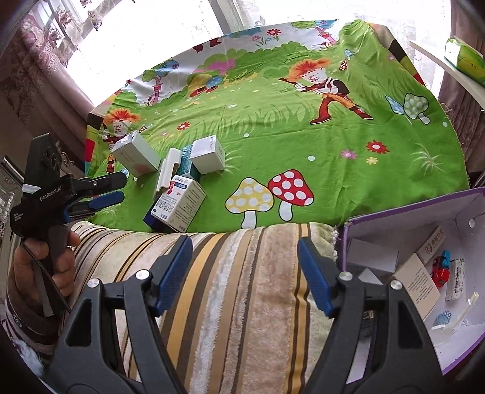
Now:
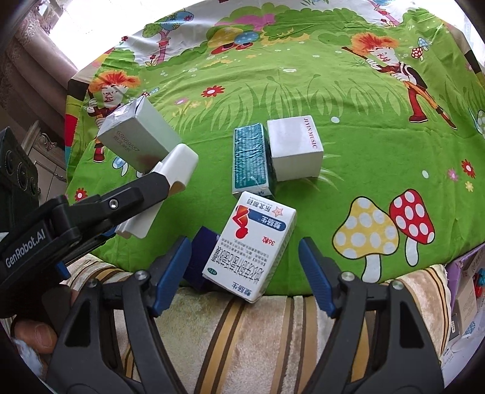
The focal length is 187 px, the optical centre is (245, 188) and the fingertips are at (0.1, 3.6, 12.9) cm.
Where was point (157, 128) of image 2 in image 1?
[144, 149]
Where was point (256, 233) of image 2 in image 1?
[175, 191]
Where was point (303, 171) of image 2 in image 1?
[211, 166]
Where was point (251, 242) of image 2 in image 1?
[172, 195]
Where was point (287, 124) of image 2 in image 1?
[202, 141]
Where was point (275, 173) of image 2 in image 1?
[197, 168]
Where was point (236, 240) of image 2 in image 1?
[167, 195]
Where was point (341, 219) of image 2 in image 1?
[232, 191]
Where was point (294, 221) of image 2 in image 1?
[196, 187]
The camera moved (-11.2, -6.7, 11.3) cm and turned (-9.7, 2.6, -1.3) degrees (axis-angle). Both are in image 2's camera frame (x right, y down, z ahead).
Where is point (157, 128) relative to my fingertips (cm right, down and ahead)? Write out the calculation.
Match in image 1: (144, 149)
Lens distortion: too large to triangulate
Depth ≈ 17.0 cm
Right of the camera ≈ -9.0 cm
Down from the camera ≈ -6.2 cm
Offset = (right, down, depth) − fingertips = (-9.0, -6.2, 17.0) − (0.1, 3.6, 12.9) = (-9.1, -9.8, 4.1) cm
If I closed now, would that point be between the fingertips? no
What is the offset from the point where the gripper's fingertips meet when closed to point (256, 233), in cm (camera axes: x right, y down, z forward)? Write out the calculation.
Match in image 1: (175, 191)
Lens distortion: small
Corrected for the turn = (175, 191) rotated by (9.7, -2.6, 1.3) degrees = (164, 157)
Shift in x = 164 − 256 = -92 px
Pixels from centre = 164 − 245 = -81 px
Depth = (focal length × move right − pixels from centre × move ahead) / shift = (187 × (-11.2) − (-81) × 11.3) / (-92) = (-2094.4 − (-915.3)) / (-92) = -1179.1 / (-92) = 12.8 cm
Right of the camera = (x − centre x) × depth / focal length = (256 − 245) × 12.8 / 187 = 0.8 cm
Down from the camera = (y − centre y) × depth / focal length = (233 − 188) × 12.8 / 187 = 3.1 cm
Offset = (right, down, depth) − fingertips = (0.8, 3.1, 12.8) − (0.1, 3.6, 12.9) = (0.7, -0.5, -0.1) cm
If I closed now, would that point be between the fingertips? yes
